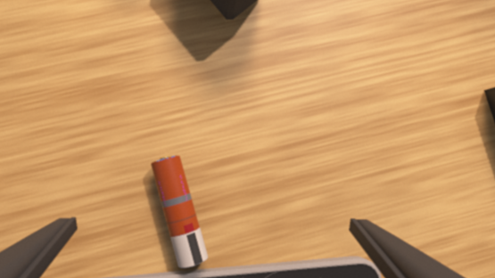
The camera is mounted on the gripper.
Prompt: What's the sideways correction so the jaws line up with the battery at column 179, row 211? Measure in m. Format: JSON Count right as positive.
Response: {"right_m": -0.015}

Prompt: What lateral and vertical jog brings the TCP onto the line toward the surface at column 338, row 136? Measure in m. Format: JSON Use signs: + is right and up.
Response: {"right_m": 0.065, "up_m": 0.017}

Prompt: Before grasping the surface at column 173, row 85, does the gripper need to go left? Format: JSON
Response: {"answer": true}

